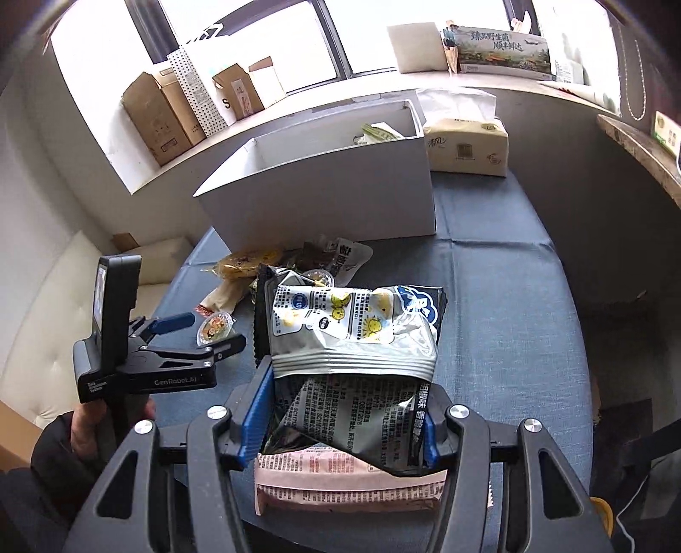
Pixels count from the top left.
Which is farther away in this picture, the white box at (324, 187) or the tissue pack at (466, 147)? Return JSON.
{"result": "tissue pack"}
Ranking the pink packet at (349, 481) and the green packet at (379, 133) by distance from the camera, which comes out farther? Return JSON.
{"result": "green packet"}
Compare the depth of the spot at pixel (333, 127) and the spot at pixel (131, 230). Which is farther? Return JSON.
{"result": "spot at pixel (131, 230)"}
